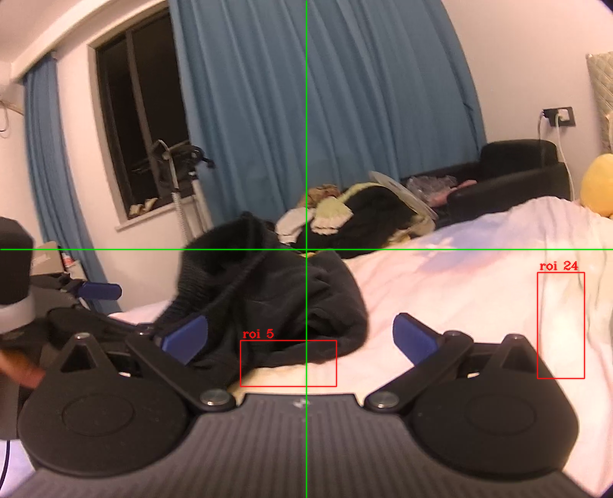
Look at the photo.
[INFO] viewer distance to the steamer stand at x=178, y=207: 118.4 centimeters.
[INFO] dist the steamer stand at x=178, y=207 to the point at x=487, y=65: 181.2 centimeters.
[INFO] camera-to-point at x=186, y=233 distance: 123.8 centimeters.
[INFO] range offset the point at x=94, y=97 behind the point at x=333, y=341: 101.2 centimeters.
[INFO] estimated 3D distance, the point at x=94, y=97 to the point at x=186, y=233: 127.4 centimeters.
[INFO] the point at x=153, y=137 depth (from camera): 152.1 centimeters.
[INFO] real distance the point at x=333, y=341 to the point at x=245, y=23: 165.3 centimeters.
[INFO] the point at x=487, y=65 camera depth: 109.8 centimeters.
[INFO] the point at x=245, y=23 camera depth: 119.9 centimeters.
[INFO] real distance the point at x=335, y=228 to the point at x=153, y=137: 130.3 centimeters.
